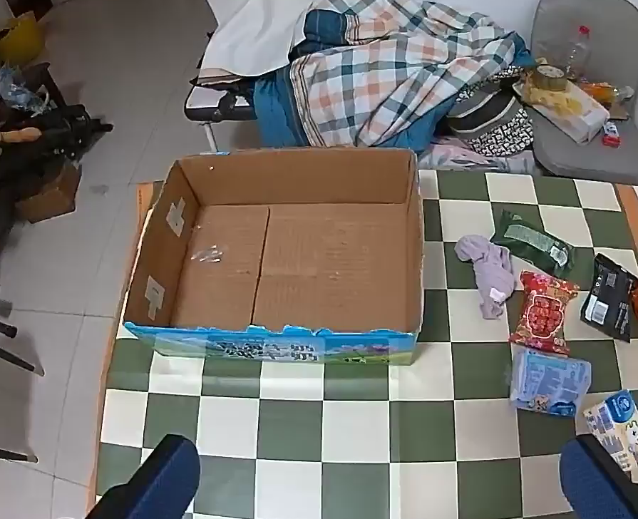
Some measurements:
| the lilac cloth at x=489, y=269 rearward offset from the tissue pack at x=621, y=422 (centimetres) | 14.9 |
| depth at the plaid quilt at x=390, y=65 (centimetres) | 106.8 |
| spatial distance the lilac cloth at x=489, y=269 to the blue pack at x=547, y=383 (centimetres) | 16.6 |
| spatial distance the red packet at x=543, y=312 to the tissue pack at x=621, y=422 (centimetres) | 17.7 |
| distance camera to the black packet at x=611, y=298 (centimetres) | 51.1 |
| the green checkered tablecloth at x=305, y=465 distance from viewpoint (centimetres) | 47.5 |
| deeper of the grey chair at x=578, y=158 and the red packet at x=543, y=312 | grey chair |
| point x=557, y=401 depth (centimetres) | 45.0 |
